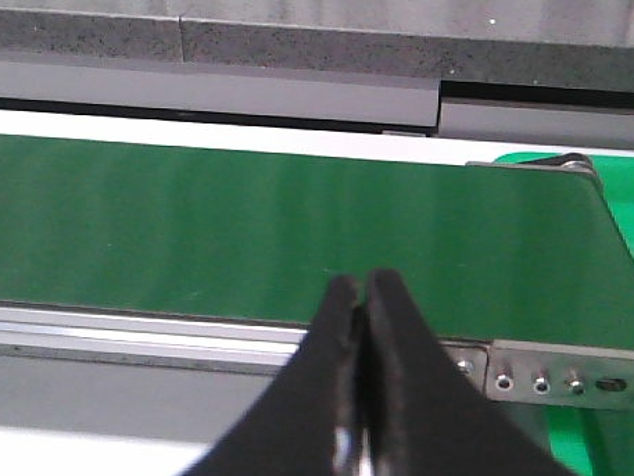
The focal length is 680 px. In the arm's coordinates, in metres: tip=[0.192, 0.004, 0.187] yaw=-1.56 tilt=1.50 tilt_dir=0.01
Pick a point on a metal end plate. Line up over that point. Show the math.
Metal end plate: at (584, 374)
Where the gripper would land: below the picture
Gap right in the picture ≈ 0.083 m
Gap up in the picture ≈ 0.114 m
Picture right, in the arm's axes = (cos(yaw), sin(yaw)) = (cos(-1.56), sin(-1.56)) = (0.011, -1.000)
Picture up, in the arm's axes = (-sin(yaw), cos(yaw)) = (1.000, 0.011)
Move = gap right × picture right + gap up × picture up = 0.083 × (0.011, -1.000) + 0.114 × (1.000, 0.011) = (0.115, -0.082) m
Goal = tip + move = (0.192, 0.004) + (0.115, -0.082) = (0.307, -0.078) m
Distance to move = √(0.115² + (-0.082)²) = 0.141 m
Lined up to begin with (within 0.02 m)? 0.141 ≥ 0.02, so no
